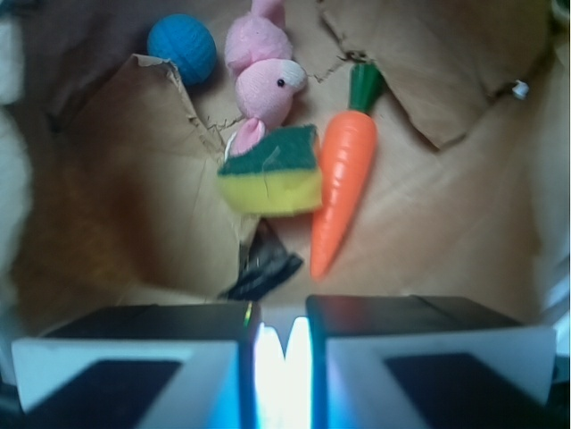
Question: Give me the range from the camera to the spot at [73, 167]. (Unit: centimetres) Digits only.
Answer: 18.7

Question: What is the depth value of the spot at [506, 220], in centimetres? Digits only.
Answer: 15.7

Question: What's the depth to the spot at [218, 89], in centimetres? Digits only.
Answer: 18.9

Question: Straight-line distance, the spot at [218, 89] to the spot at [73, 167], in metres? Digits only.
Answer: 0.108

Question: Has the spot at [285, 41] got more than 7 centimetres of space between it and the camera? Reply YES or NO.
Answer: YES

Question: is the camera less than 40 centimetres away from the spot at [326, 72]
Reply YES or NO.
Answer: YES

